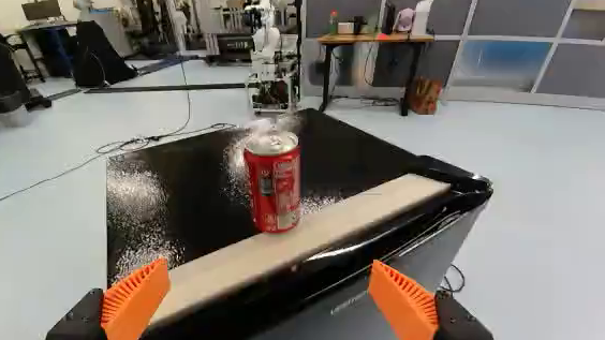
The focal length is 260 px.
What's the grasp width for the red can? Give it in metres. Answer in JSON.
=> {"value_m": 0.050}
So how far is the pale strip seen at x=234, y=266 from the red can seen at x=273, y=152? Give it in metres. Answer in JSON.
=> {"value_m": 0.123}
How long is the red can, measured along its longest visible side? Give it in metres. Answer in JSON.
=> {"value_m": 0.110}
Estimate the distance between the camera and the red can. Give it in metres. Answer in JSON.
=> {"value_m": 0.236}
